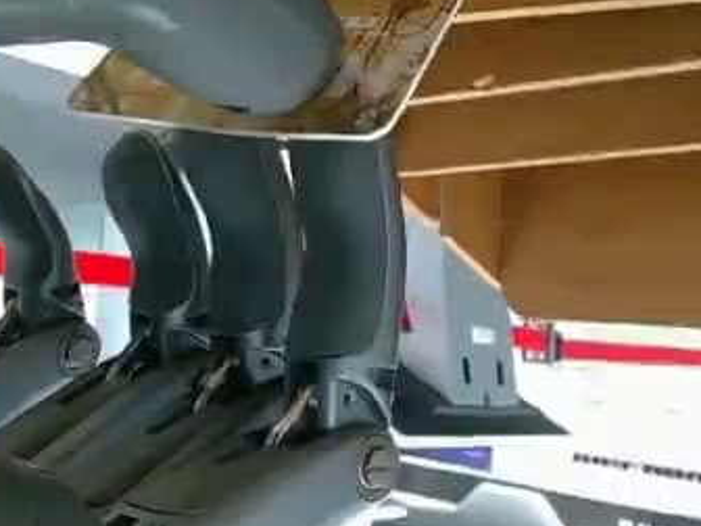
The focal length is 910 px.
Q: Say whether pixel (645, 247) is located less than 41 cm from the camera that shot this.
A) Yes
B) No
A: A
Q: If I'm looking through this camera, how far away is pixel (672, 178)?
A) 22.2 cm
B) 11.3 cm
C) 43.5 cm
D) 85.3 cm
A: A
Q: Could you estimate how far pixel (695, 176) is from the camera?
A) 5.3 cm
B) 10.7 cm
C) 21.9 cm
D) 44.5 cm
A: C
